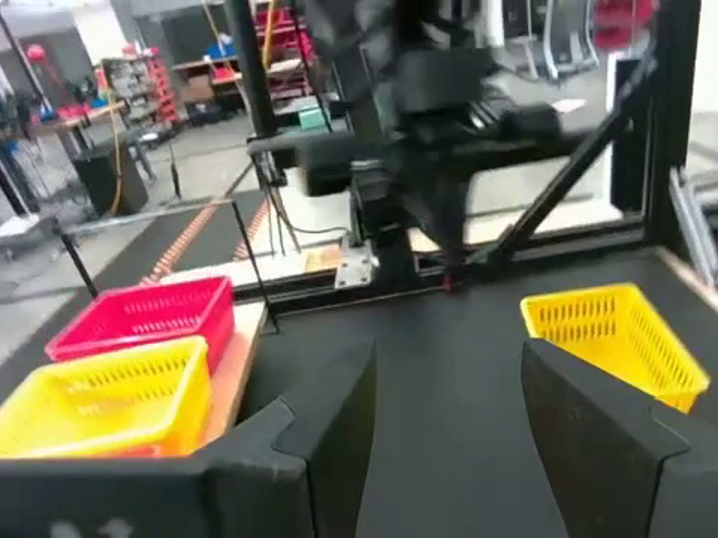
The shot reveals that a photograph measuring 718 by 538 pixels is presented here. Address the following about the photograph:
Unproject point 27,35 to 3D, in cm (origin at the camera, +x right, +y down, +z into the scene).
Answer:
(-261.2, -185.8, 410.7)

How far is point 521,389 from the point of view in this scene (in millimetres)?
446

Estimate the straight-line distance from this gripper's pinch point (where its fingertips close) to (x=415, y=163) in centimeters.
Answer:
23.8

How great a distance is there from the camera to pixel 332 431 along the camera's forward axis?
0.07 metres

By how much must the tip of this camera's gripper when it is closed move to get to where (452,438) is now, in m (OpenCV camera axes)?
(0.061, 0.128, 0.308)

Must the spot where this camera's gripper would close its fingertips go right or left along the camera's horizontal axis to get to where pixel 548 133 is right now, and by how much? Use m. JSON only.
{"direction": "right", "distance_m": 0.113}

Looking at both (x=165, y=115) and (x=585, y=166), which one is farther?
(x=165, y=115)

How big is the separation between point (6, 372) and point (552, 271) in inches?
106.70

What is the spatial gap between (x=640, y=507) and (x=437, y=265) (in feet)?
2.00

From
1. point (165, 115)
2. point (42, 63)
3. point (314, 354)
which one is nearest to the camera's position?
point (314, 354)

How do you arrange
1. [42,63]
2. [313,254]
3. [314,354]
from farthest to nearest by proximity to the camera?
1. [42,63]
2. [313,254]
3. [314,354]

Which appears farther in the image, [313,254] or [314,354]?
[313,254]

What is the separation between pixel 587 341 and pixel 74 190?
5.01m

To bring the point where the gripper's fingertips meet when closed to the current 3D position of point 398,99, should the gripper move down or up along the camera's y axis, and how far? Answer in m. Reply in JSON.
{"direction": "up", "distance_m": 0.131}

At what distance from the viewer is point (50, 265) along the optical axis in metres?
3.65

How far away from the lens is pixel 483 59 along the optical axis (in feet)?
0.93

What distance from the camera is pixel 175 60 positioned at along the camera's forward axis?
4.83m

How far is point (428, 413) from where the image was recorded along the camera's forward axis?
447 mm

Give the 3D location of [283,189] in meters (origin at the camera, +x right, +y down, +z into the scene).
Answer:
(-0.171, -0.185, 1.144)

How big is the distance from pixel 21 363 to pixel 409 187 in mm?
2782

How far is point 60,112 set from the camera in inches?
170.37

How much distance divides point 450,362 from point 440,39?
1.036ft

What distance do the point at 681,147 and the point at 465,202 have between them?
39.1cm

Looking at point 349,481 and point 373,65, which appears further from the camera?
point 373,65

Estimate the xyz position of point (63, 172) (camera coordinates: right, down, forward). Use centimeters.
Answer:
(-262.8, -86.3, 459.3)

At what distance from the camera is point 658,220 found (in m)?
0.59

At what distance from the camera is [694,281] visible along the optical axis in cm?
52.7
